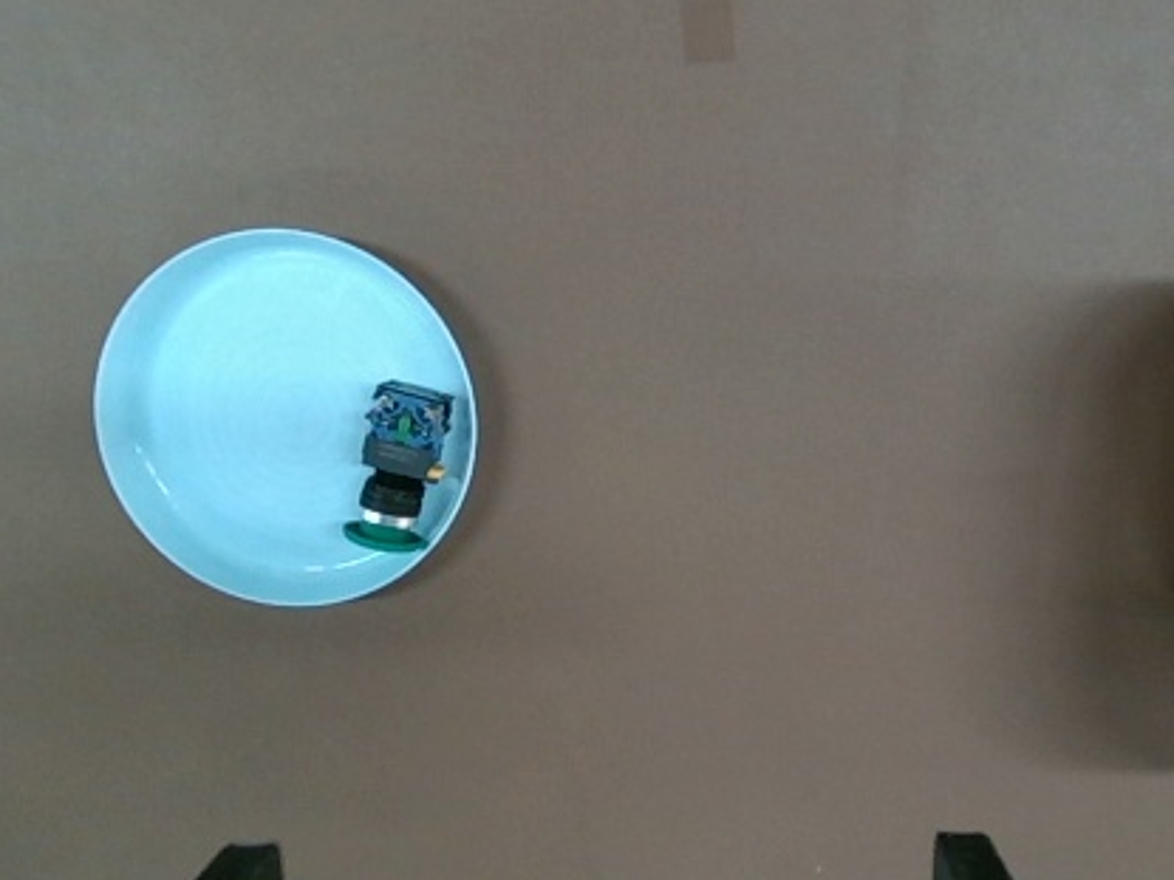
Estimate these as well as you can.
Q1. Find the true width of the light blue plate at pixel column 244, row 357. Roughly is fine.
A1. 18 cm.

Q2. Report the depth value at the light blue plate at pixel column 244, row 357. Roughly is fine.
A2. 54 cm.

